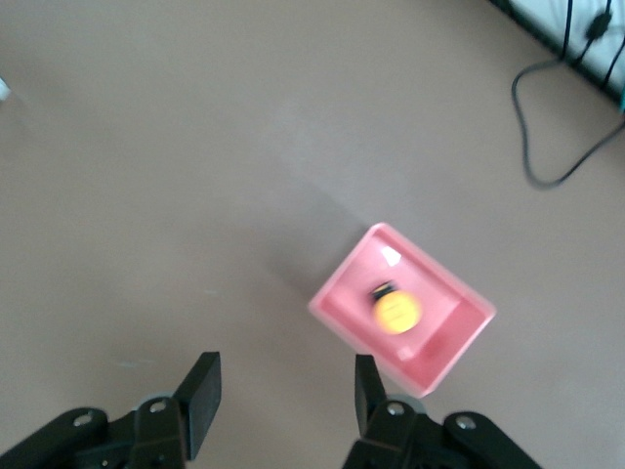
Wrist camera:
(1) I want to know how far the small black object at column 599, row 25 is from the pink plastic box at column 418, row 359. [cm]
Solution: It comes to 41.6 centimetres.
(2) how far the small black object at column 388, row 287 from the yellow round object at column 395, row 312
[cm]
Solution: They're about 7.3 centimetres apart.
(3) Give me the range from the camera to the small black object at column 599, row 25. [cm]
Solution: I'd say 41.0 centimetres.
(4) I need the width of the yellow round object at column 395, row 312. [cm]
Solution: Around 4.3 centimetres, I'd say.
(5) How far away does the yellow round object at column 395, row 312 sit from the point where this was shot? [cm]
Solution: It's about 35.7 centimetres away.
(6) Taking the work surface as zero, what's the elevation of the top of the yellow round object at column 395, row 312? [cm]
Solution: It reaches 8.0 centimetres.
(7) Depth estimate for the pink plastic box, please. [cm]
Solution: 42.3 centimetres, roughly.
